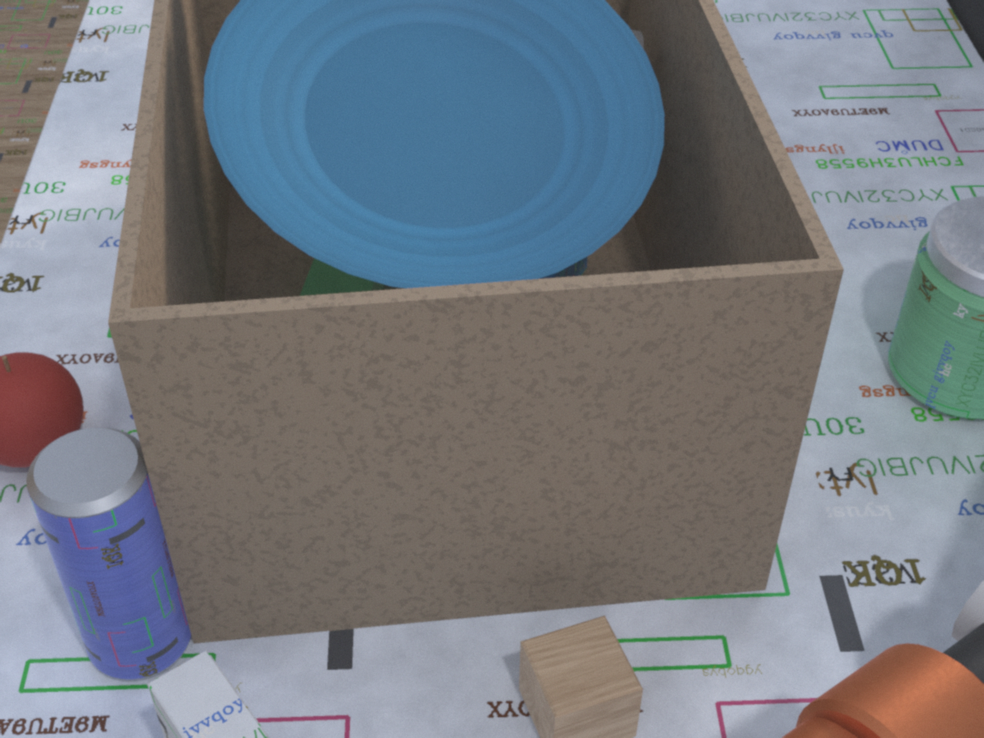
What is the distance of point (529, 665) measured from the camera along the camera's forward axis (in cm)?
61.7

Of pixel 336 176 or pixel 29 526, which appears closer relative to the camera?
pixel 336 176

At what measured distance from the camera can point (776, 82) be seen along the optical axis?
106.2cm

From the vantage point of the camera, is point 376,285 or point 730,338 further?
point 376,285

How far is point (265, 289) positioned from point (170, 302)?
236mm

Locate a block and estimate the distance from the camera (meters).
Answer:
(580, 683), 0.605 meters

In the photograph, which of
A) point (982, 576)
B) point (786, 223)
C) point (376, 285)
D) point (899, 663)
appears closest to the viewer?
point (899, 663)

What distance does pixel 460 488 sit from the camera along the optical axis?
0.61 m

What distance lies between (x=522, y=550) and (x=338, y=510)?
0.10 m

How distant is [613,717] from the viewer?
61.3cm

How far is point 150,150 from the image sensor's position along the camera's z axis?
0.61m

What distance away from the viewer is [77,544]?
0.58 m

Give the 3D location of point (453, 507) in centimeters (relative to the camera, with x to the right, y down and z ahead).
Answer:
(-1.8, 6.5, 62.1)

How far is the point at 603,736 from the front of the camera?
24.47 inches

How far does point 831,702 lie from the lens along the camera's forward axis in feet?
1.59

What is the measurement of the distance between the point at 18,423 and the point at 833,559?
450 mm

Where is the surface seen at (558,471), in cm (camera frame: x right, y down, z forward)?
(3.1, 4.8, 61.2)

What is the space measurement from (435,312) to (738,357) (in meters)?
0.14

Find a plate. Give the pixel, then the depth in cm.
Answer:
(435, 132), 69.4 cm
